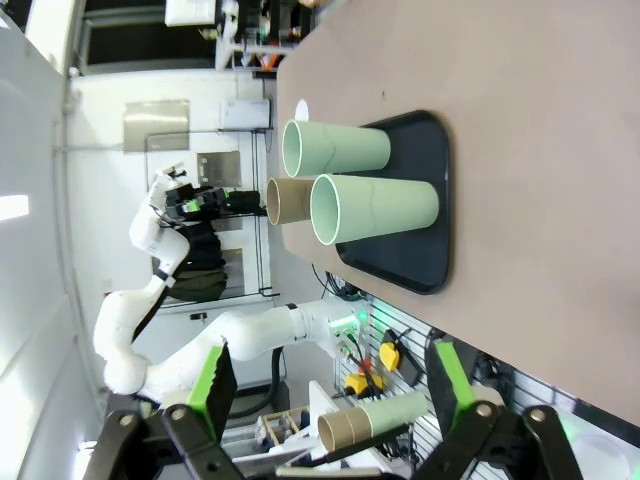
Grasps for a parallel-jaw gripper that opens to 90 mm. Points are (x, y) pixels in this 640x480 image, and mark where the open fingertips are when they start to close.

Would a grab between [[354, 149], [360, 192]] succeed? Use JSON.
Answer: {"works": false, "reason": "finger_hits_object"}

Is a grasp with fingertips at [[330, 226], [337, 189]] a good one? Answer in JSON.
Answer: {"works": false, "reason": "finger_hits_object"}

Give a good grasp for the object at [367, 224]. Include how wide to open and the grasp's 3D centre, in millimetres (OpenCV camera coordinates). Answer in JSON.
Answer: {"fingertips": [[345, 170], [353, 243]], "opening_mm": 90, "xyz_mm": [34, -52, 440]}

